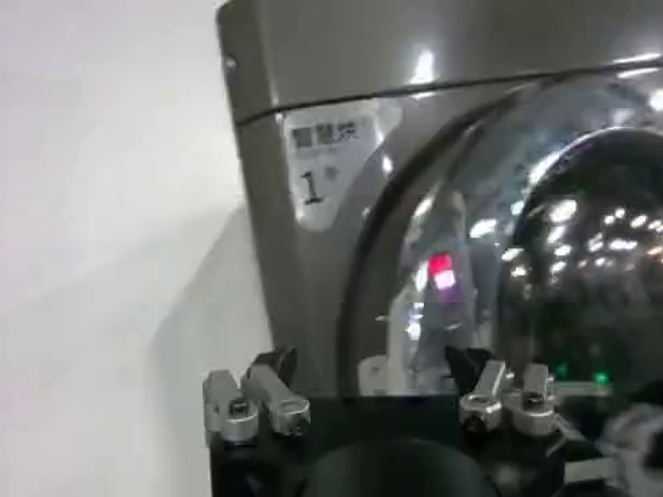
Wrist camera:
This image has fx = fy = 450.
Query: How far does the camera sit from the surface at (290, 101)? Reply in plain English.
Result: 45.4 centimetres or so.
Query: Give the depth of the surface at (380, 382) relative to the camera. Reply in plain English.
Result: Approximately 45.1 centimetres.
Query: Estimate the camera's range to the surface at (270, 192). Reply in plain English.
Result: It's 45.7 centimetres away.
Query: Range to the surface at (247, 134)? Reply in plain English.
Result: 46.8 centimetres from the camera.
